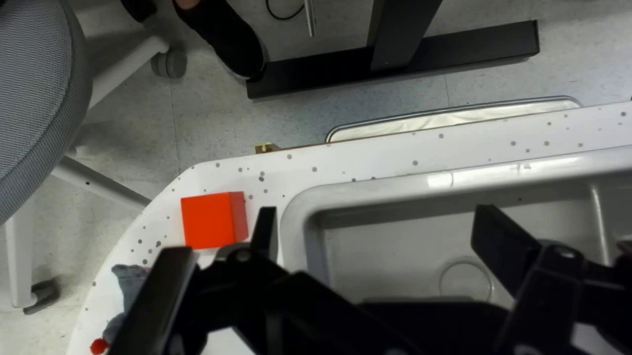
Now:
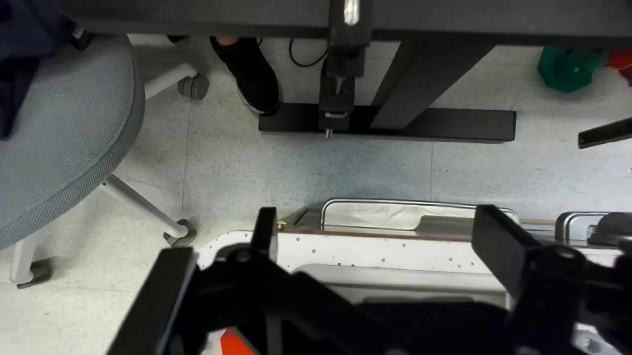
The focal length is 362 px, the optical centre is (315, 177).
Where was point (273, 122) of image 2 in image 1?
[262, 86]
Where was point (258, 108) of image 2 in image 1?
[243, 73]
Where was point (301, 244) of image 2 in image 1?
[296, 162]
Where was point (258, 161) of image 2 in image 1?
[254, 133]
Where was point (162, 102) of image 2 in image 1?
[139, 89]
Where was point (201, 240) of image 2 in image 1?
hidden
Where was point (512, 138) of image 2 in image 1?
[537, 51]
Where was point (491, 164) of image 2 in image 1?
[516, 87]
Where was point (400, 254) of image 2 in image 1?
[438, 150]
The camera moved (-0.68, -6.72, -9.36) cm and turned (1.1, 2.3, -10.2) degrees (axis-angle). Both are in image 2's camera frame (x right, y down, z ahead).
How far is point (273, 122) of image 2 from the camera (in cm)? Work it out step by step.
Match in image 1: (262, 86)
Lens distortion: small
Without the rotation = (262, 86) rotated by (-1.1, -2.3, 10.2) degrees = (264, 84)
Shift in y = 84 − 122 = -38 px
Pixels from centre = 84 − 177 = -93 px
Depth = (focal length × move down − pixels from centre × move ahead) ÷ shift = (362 × (-6.72) − (-93) × (-9.36)) ÷ (-38) = (-2432.64 − 870.48) ÷ (-38) = -3303.12 ÷ (-38) = 86.9 cm
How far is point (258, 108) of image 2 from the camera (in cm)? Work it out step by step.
Match in image 1: (243, 73)
Lens distortion: small
Without the rotation = (243, 73) rotated by (-1.1, -2.3, 10.2) degrees = (247, 67)
Shift in y = 67 − 108 = -41 px
Pixels from centre = 67 − 177 = -110 px
Depth = (focal length × move down − pixels from centre × move ahead) ÷ shift = (362 × (-6.72) − (-110) × (-9.36)) ÷ (-41) = (-2432.64 − 1029.6) ÷ (-41) = -3462.24 ÷ (-41) = 84.4 cm
